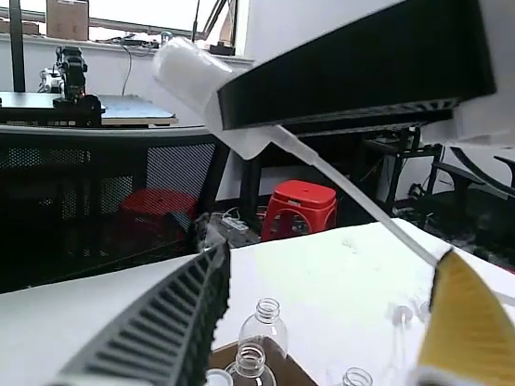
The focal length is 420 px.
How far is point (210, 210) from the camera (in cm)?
78.2
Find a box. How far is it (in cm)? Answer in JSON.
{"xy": [67, 15], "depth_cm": 175.0}
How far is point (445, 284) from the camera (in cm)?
10.9
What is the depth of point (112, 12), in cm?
196.7
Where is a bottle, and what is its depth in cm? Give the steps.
Pixel: (264, 329)
Endpoints: (238, 340), (287, 340)
Size in the image = 287 - 238 = 49 px
True size ≈ 4.0 cm
Depth = focal length · true size / size in the image = 420 · 4.0 / 49 = 34.3 cm
